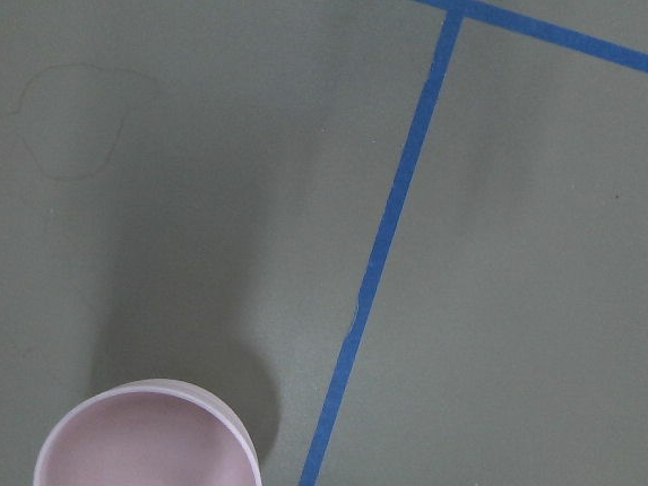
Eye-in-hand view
**How far from the spot at (517, 460) is the spot at (273, 126)? I need it in cm.**
25.9 centimetres.

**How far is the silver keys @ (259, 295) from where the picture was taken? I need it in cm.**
I can't see the silver keys here.

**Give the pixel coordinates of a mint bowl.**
I don't see the mint bowl anywhere in the frame.

**how far away is the small pink bowl @ (145, 460) from the camera in this shot
I need it in cm.**
31.9 centimetres.

